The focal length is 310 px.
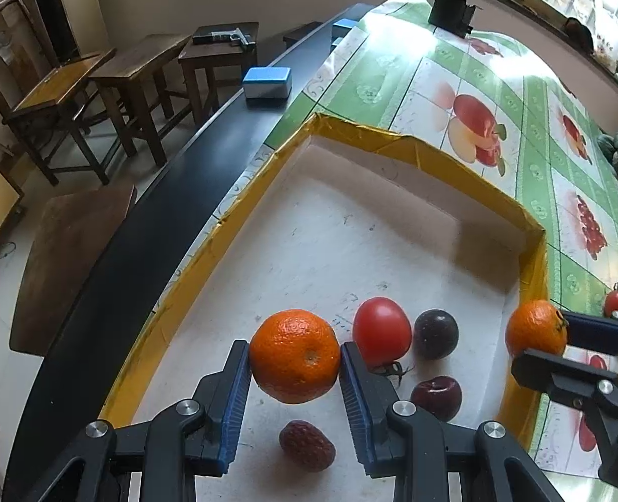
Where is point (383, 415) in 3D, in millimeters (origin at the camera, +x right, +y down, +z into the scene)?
(21, 45, 75)

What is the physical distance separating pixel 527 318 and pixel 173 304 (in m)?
0.163

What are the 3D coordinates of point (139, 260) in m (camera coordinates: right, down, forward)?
(-0.109, 0.004, 0.179)

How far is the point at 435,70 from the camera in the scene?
10.37 inches

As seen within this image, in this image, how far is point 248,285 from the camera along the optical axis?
0.561 ft

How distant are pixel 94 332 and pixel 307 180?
17.1cm

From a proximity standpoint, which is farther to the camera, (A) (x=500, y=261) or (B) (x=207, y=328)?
(A) (x=500, y=261)

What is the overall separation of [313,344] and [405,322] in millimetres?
67

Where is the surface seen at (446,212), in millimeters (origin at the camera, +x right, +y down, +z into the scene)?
(103, -30, 215)

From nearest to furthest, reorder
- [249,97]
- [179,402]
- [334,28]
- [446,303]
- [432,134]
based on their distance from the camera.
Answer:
[179,402]
[446,303]
[432,134]
[249,97]
[334,28]

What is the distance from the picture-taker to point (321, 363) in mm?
103

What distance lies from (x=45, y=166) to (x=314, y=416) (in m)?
1.631

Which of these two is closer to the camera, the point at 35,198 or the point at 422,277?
the point at 422,277

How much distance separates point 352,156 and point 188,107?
52.42 inches

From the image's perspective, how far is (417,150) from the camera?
0.186 metres

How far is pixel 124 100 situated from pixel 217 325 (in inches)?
61.49

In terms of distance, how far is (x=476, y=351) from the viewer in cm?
17.2

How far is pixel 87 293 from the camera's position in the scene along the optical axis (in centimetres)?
16.4

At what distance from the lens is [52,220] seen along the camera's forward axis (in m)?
0.510

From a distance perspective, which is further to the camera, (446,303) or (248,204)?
(446,303)

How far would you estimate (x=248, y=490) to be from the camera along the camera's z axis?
0.402 ft

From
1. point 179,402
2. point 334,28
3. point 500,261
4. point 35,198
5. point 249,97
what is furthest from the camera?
point 35,198

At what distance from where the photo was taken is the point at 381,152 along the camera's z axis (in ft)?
0.659
